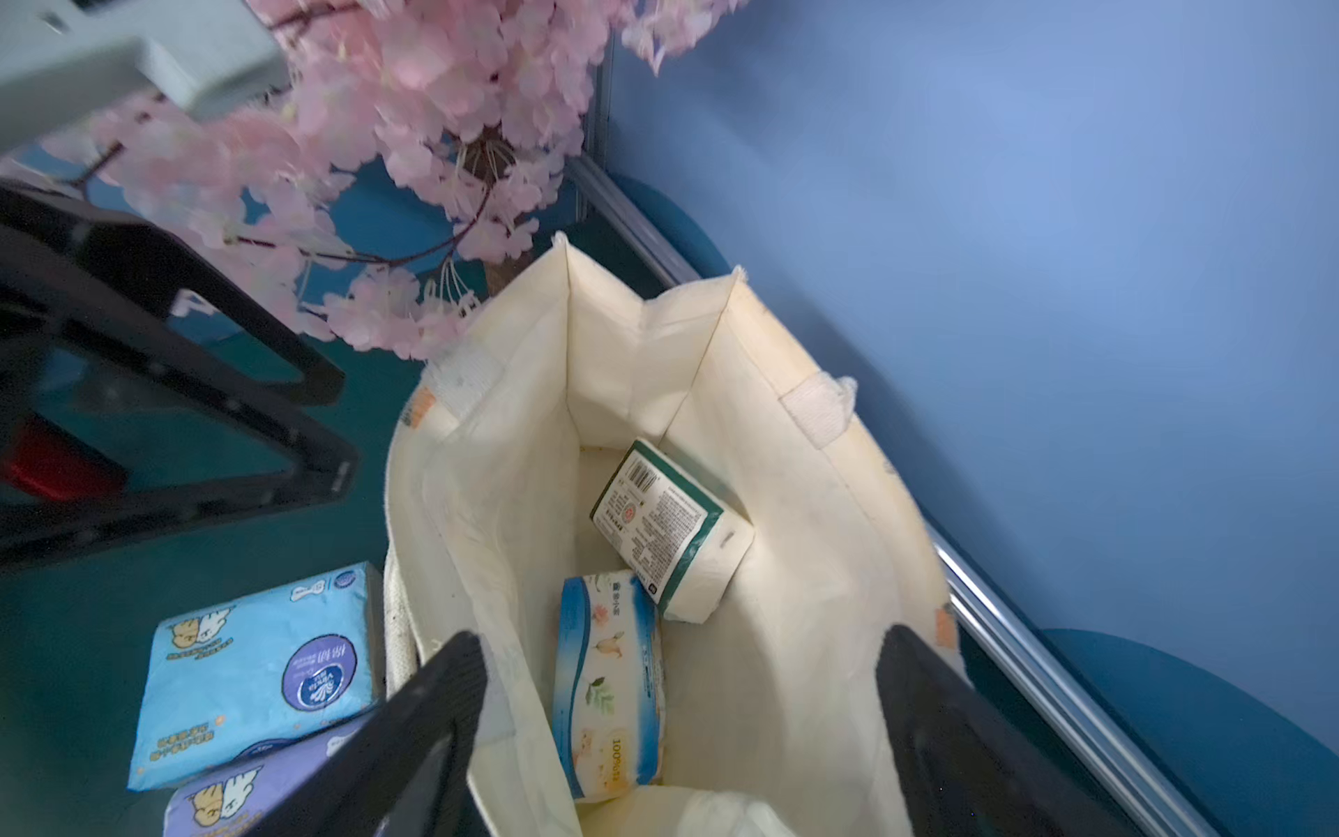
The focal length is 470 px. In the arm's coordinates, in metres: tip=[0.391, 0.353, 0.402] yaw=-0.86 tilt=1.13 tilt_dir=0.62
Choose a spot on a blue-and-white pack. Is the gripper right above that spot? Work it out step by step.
Blue-and-white pack: pixel (267, 664)
Spot straight below the gripper: (593, 758)
Offset right in the picture ≈ -0.242 m
Offset up in the picture ≈ 0.050 m
Picture right, in the arm's axes = (cos(yaw), sin(yaw)) = (cos(-0.86), sin(-0.86)) = (0.652, -0.758)
Picture up, in the arm's axes = (-sin(yaw), cos(yaw)) = (0.758, 0.652)
Move = offset right × picture right + offset up × picture up = -0.242 × (0.652, -0.758) + 0.050 × (0.758, 0.652) = (-0.120, 0.216) m
New position = tip + move = (0.391, 0.353) + (-0.120, 0.216) = (0.271, 0.569) m
Length of the move = √((-0.120)² + 0.216²) = 0.247 m
Lined up (within 0.02 m)? 0.247 ≥ 0.02, so no
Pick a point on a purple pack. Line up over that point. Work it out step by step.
Purple pack: pixel (216, 806)
Spot straight below the gripper: (593, 758)
Offset right in the picture ≈ -0.238 m
Offset up in the picture ≈ -0.026 m
Picture right, in the arm's axes = (cos(yaw), sin(yaw)) = (cos(-0.86), sin(-0.86)) = (0.652, -0.758)
Picture up, in the arm's axes = (-sin(yaw), cos(yaw)) = (0.758, 0.652)
Move = offset right × picture right + offset up × picture up = -0.238 × (0.652, -0.758) + (-0.026) × (0.758, 0.652) = (-0.175, 0.163) m
New position = tip + move = (0.391, 0.353) + (-0.175, 0.163) = (0.216, 0.516) m
Length of the move = √((-0.175)² + 0.163²) = 0.239 m
Lined up before the move (within 0.02 m)? 0.239 ≥ 0.02, so no
